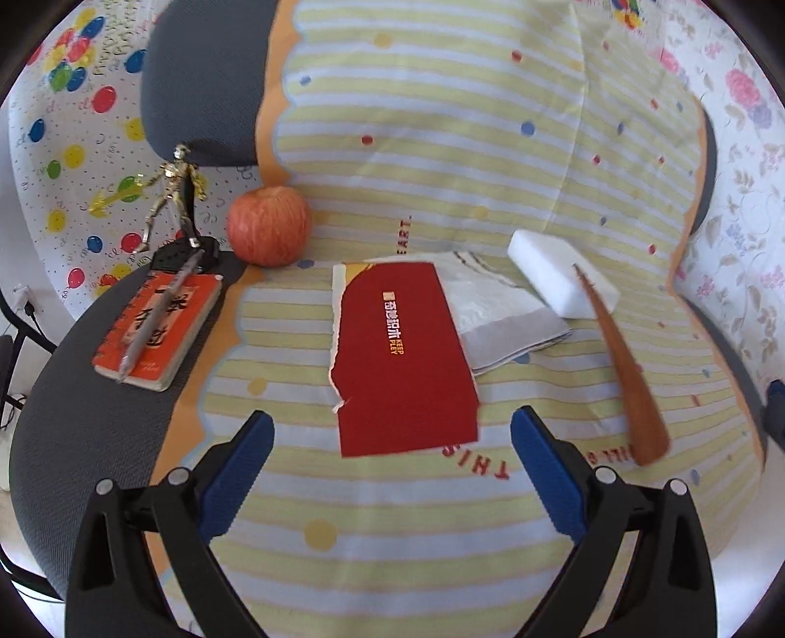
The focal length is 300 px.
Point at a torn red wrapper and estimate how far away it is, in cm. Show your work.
Pixel: (403, 358)
Endpoints: (332, 363), (462, 349)
Size in pixels = √((462 - 332)² + (363 - 349)²) = 131 px
True size ≈ 7.6 cm
Depth = focal length × true size / size in pixels = 300 × 7.6 / 131 = 17.4 cm
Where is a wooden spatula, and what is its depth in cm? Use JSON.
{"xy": [623, 368], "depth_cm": 14.2}
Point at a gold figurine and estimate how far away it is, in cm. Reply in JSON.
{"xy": [174, 192], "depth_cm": 20.0}
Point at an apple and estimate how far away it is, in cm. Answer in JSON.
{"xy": [269, 226], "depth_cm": 20.7}
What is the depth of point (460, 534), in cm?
10.8
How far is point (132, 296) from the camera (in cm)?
18.4
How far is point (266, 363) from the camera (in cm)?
17.2
